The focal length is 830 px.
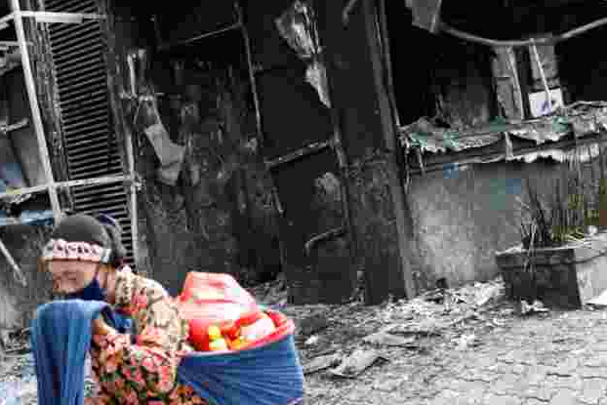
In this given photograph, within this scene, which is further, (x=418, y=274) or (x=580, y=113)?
(x=580, y=113)

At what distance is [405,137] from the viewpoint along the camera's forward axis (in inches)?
272

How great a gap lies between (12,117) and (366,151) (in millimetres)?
4057

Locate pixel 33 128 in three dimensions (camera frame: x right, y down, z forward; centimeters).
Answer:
(-275, -76, 841)

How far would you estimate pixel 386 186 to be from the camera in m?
6.80

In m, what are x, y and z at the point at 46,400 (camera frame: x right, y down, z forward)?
(-0.81, 0.63, 2.65)

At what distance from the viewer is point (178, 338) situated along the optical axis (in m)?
2.56

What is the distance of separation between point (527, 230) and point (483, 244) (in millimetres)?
1441

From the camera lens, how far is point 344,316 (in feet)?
22.3

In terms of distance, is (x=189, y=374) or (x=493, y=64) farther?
(x=493, y=64)

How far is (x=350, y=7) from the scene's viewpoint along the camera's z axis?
675 cm

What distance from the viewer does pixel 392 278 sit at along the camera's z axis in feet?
22.5

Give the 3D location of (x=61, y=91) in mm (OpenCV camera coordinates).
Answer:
(-2415, -1112, 8243)

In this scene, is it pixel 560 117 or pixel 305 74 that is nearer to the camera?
pixel 305 74

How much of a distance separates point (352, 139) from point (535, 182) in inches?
87.3

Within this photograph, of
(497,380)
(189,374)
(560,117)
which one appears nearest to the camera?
(189,374)

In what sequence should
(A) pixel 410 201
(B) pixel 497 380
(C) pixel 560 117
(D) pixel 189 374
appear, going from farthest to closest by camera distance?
1. (C) pixel 560 117
2. (A) pixel 410 201
3. (B) pixel 497 380
4. (D) pixel 189 374

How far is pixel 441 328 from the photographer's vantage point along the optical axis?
5941 mm

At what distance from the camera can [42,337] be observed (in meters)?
2.58

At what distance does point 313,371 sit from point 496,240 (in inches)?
117

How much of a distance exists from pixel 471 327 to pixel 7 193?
442 centimetres

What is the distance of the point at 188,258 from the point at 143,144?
1.23 m

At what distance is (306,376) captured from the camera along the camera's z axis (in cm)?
546
